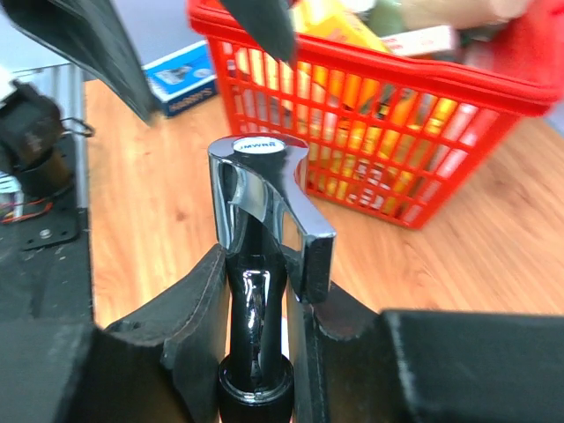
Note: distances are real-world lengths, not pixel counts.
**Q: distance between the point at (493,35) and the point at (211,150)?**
51.1 centimetres

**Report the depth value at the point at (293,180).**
8.9 centimetres

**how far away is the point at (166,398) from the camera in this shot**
5.9 centimetres

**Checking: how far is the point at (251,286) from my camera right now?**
11.0 centimetres

